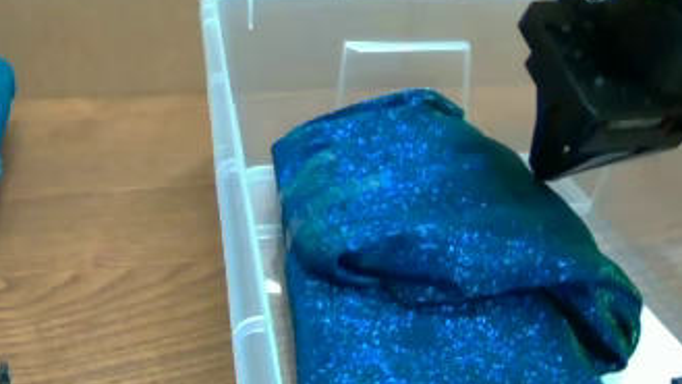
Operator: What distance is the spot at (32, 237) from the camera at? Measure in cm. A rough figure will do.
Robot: Roughly 41 centimetres.
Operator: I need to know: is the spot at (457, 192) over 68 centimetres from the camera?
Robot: No.
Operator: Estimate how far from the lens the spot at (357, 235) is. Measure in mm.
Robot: Roughly 300 millimetres from the viewpoint.
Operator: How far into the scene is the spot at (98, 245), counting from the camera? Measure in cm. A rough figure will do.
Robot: The camera is 41 centimetres from the spot at (98, 245).
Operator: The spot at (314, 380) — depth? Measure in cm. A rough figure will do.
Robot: 27 centimetres from the camera.
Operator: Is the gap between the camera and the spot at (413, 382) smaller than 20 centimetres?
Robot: No.
